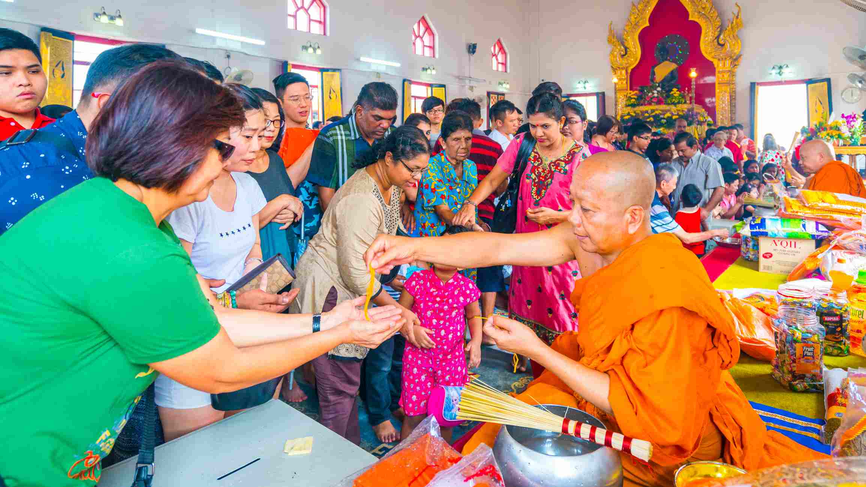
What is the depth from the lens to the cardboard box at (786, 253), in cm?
350.0
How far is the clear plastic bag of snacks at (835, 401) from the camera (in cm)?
180.5
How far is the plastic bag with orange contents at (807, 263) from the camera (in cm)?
319.3
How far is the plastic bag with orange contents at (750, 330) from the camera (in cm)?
244.1
